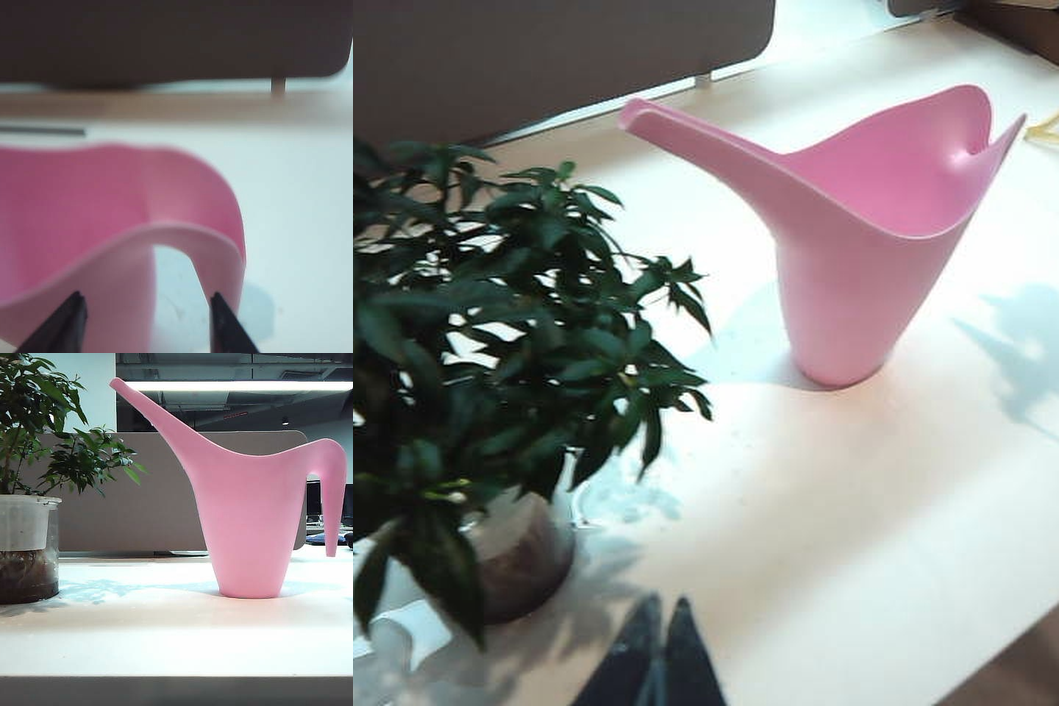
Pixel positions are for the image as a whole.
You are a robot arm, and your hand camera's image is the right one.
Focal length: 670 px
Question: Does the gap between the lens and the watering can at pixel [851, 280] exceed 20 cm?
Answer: Yes

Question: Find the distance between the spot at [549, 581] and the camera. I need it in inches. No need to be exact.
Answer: 18 in

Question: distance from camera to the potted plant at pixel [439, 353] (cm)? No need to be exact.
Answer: 22 cm

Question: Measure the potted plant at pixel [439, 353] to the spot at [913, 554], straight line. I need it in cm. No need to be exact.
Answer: 38 cm

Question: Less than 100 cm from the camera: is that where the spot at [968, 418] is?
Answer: Yes

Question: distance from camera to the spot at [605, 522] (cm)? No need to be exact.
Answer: 50 cm

